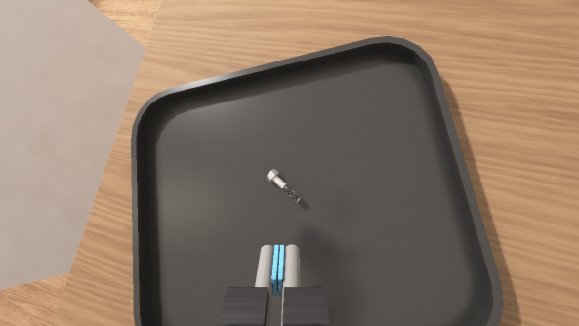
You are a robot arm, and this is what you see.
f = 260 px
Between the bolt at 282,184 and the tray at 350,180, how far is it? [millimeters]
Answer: about 55 mm
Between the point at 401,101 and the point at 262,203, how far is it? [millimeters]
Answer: about 145 mm
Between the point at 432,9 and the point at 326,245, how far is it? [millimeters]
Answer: about 224 mm
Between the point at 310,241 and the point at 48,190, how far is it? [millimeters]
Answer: about 575 mm
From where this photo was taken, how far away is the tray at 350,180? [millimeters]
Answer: about 209 mm
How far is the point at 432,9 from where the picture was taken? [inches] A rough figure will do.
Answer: about 9 in
